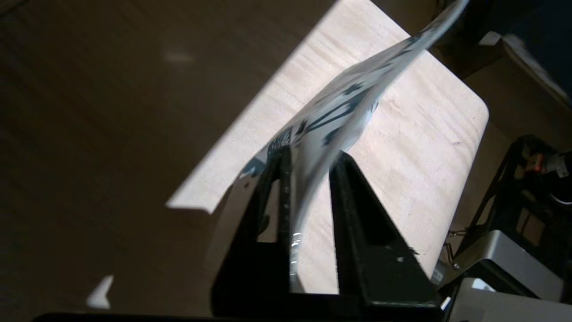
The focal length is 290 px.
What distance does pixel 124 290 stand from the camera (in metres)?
0.162

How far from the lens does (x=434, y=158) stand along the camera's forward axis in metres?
0.259

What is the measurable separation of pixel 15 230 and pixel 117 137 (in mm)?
70

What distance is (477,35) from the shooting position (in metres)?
1.133

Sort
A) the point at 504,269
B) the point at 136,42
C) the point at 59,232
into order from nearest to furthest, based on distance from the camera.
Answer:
the point at 59,232, the point at 136,42, the point at 504,269

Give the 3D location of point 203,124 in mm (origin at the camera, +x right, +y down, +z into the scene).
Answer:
(-56, -28, 198)

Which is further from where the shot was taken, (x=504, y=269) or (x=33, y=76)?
(x=504, y=269)

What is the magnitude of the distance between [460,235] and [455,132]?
29.6 centimetres

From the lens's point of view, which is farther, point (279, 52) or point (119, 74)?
point (279, 52)

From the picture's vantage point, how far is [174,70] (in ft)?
0.662

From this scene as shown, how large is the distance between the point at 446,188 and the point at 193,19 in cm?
25.0

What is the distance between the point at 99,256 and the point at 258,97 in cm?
14.2

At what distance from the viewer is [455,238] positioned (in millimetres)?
496

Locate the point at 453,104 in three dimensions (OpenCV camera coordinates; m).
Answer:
(0.165, -0.060, 0.285)

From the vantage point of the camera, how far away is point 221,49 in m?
0.216

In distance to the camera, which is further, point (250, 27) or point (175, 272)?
point (250, 27)

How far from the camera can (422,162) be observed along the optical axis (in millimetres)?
253

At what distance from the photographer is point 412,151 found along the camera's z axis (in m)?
0.252

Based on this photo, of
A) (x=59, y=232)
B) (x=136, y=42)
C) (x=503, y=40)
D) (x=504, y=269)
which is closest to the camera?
(x=59, y=232)

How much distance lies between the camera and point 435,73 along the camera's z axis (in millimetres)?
286

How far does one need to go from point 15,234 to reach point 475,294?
1.606 ft

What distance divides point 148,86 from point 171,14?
61 mm

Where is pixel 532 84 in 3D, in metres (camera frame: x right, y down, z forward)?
(0.956, -0.312, 1.119)
